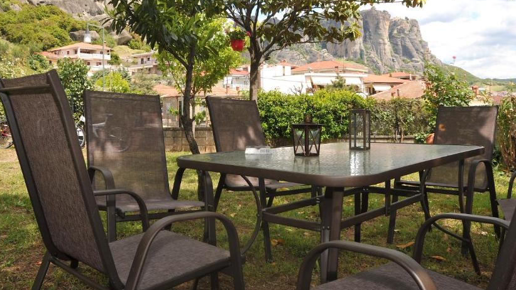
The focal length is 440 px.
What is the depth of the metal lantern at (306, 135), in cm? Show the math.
Endpoints: (307, 114), (307, 156)
Actual size: about 24.3 cm
Apparent size = 156 - 114 = 42 px
Distance from the camera = focal length * actual size / apparent size = 440 * 24.3 / 42 = 254.6 cm
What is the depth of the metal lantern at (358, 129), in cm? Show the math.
Endpoints: (360, 108), (360, 150)
Actual size: about 27.2 cm
Apparent size = 150 - 108 = 42 px
Distance from the camera = focal length * actual size / apparent size = 440 * 27.2 / 42 = 285.0 cm
